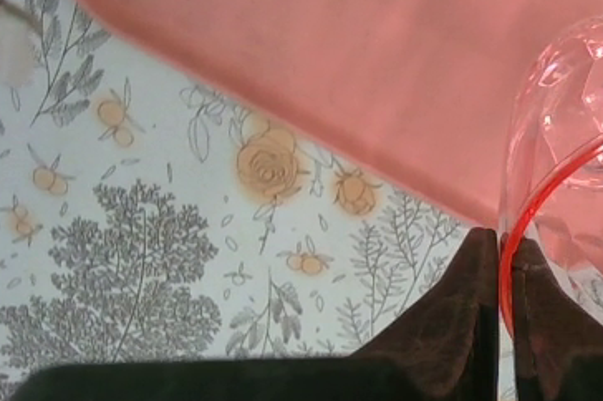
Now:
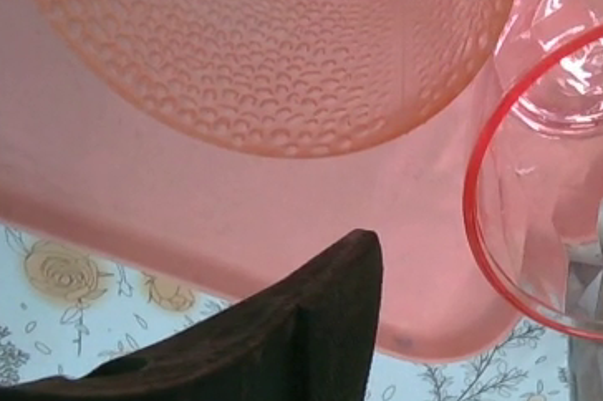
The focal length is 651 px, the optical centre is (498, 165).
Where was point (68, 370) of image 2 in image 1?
[248, 268]
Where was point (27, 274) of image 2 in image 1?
[237, 167]
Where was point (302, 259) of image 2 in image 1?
[480, 167]
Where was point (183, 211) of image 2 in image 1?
[388, 111]
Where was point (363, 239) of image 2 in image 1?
on the gripper
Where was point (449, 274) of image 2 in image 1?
out of view
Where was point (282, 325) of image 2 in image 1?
on the gripper
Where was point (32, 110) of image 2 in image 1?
[285, 6]
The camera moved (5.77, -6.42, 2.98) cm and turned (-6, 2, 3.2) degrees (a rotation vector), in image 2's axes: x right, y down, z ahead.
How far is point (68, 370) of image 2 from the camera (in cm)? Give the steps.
Same point in image 1: (248, 268)
Lens distortion: too large to triangulate
Depth ≈ 27.6 cm
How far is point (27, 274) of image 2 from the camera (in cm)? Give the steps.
Same point in image 1: (237, 167)
Lens distortion: too large to triangulate
Depth ≈ 24.8 cm
